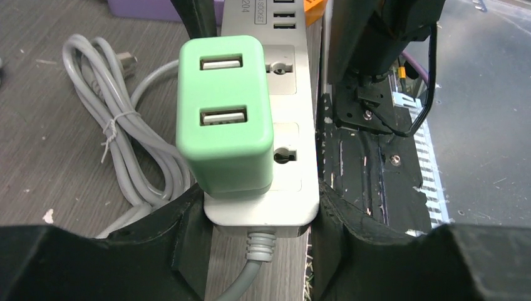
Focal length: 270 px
End to end, the green plug spans about 53 mm.
The image puts the green plug at a depth of 68 mm.
A grasp on the green plug requires a jaw opening of about 25 mm.
